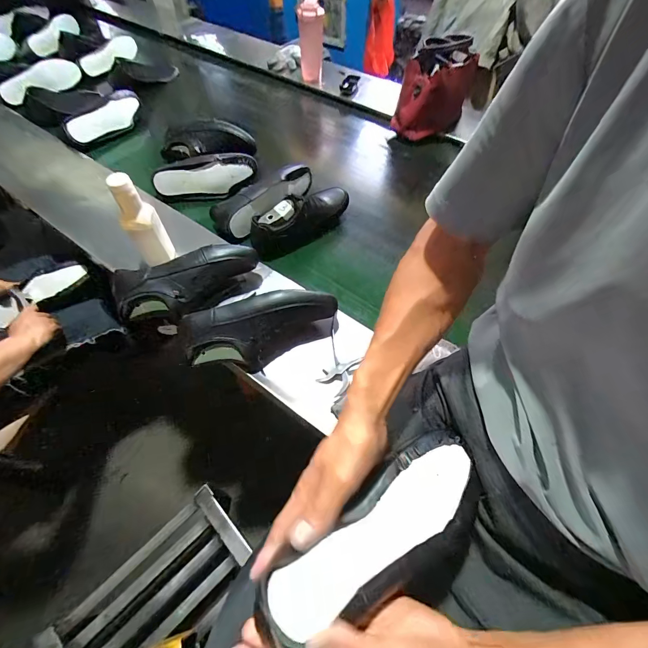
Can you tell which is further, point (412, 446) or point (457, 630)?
point (412, 446)

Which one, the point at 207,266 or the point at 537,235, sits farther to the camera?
the point at 207,266

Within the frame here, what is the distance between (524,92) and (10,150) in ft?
5.64

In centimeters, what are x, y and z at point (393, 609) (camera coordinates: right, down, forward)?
(5.9, 24.3, 29.0)

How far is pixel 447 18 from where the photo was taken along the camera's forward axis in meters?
1.49

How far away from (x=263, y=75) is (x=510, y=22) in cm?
92.8

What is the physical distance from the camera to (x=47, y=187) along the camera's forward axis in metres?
1.30

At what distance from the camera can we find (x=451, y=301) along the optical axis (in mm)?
375

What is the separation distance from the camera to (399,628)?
0.904 ft

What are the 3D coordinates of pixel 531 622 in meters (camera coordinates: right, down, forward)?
(0.203, 0.292, 0.334)

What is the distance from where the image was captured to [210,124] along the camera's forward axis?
0.98 metres

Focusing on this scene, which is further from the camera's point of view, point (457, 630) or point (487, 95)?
point (487, 95)

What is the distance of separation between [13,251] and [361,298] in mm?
2046

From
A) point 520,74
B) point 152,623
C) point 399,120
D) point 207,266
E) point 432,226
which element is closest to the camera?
point 520,74

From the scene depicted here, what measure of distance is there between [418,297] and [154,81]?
1.50 meters

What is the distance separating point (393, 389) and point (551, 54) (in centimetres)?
28.2

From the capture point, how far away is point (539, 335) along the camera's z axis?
282 millimetres

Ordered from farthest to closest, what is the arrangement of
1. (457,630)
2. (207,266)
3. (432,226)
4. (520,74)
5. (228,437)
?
(228,437) > (207,266) > (432,226) > (457,630) > (520,74)

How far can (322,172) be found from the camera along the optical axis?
142.0 centimetres

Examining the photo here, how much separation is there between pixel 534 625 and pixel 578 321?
0.31 metres

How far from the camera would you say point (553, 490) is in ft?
0.99

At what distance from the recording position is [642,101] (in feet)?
0.59

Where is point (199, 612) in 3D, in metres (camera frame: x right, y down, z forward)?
(-0.298, 0.692, 0.818)
